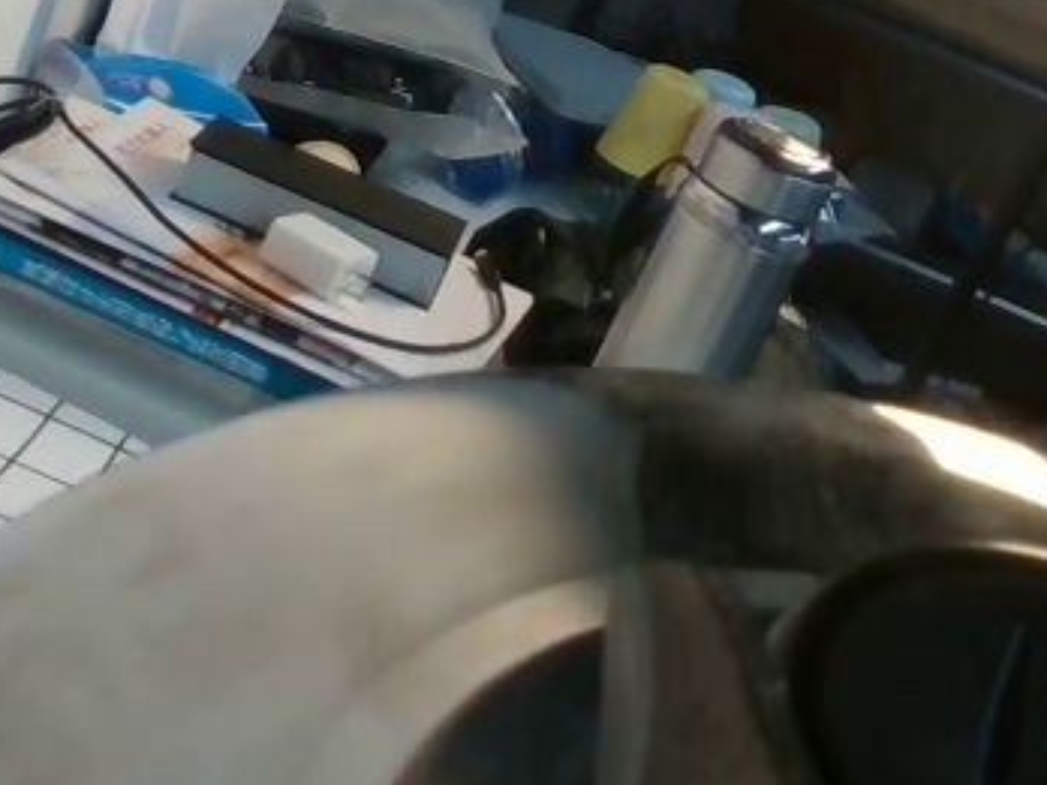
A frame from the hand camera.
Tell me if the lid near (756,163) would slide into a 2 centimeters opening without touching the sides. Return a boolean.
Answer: false
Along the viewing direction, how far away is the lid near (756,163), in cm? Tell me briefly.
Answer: Roughly 59.8 centimeters.
